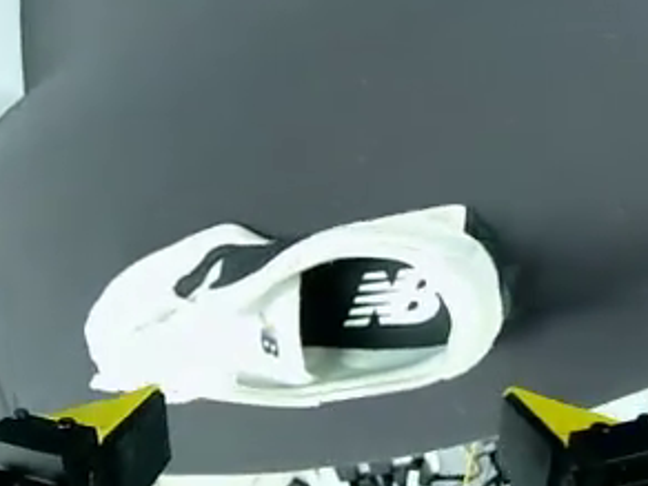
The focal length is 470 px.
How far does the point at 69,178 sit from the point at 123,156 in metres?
0.071

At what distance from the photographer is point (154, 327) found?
0.252m

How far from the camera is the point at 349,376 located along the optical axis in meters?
0.227

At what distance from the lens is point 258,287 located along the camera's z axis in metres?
0.221

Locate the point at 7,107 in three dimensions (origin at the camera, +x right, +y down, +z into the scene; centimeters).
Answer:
(-33.8, -14.1, 40.3)

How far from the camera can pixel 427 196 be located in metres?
0.283

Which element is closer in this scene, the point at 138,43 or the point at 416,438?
the point at 416,438

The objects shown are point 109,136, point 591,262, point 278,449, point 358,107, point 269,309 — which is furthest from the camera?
point 109,136

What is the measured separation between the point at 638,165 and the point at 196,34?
32.3cm

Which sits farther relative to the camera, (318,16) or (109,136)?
(109,136)

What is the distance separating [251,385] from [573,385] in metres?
0.199

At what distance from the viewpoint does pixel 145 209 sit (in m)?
0.351

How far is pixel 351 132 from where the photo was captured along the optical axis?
0.293 meters

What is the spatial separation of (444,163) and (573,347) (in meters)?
0.142

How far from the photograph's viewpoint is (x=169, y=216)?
344 millimetres

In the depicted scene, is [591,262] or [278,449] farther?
[278,449]

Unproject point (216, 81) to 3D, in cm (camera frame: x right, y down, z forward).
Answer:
(-7.9, -11.7, 32.2)

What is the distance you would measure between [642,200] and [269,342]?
23.2 centimetres

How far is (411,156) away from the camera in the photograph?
11.13 inches

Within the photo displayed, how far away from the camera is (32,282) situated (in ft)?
1.349

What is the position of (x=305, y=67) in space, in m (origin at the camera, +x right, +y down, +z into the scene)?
(-0.013, -0.117, 0.300)

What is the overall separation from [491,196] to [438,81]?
0.078 metres

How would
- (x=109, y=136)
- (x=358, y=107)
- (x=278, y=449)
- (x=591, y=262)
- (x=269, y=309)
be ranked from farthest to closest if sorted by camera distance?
(x=109, y=136), (x=278, y=449), (x=358, y=107), (x=591, y=262), (x=269, y=309)
